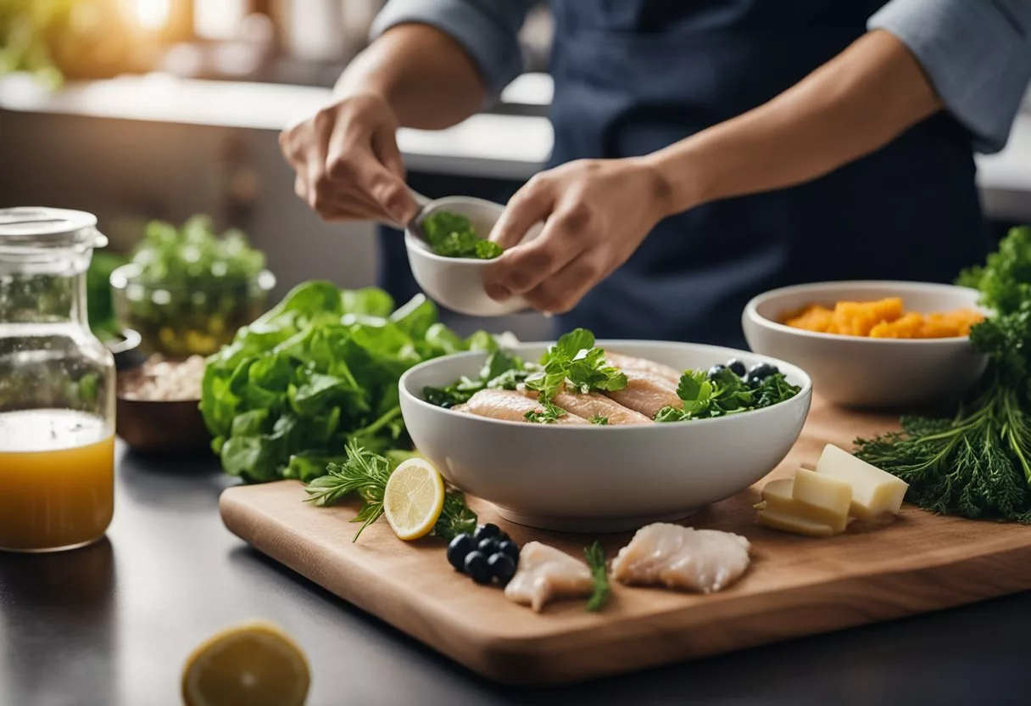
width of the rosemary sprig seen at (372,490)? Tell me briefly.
Approximately 6 cm.
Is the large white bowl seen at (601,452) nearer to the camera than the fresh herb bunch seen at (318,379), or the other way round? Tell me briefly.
Should be the large white bowl.
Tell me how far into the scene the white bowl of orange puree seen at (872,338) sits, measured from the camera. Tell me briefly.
144 cm or so.
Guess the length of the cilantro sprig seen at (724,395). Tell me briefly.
9 cm.
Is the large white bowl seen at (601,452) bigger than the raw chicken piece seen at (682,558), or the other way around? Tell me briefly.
The large white bowl, in real size.
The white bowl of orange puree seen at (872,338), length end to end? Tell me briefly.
Approximately 18 cm.
